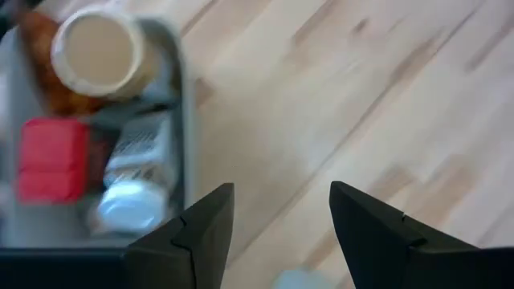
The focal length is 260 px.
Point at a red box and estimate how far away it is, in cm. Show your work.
Location: (52, 157)
Edge pixels: (54, 118), (54, 202)
Size in pixels = 202 - 118 = 84 px
True size: about 6.6 cm
Distance = focal length * true size / size in pixels = 260 * 6.6 / 84 = 20.4 cm
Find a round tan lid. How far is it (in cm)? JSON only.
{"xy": [95, 51], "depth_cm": 16.9}
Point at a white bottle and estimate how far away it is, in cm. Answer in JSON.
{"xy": [130, 203], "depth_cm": 18.3}
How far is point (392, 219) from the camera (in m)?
0.071
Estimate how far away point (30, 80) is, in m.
0.212
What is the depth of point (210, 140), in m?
0.287
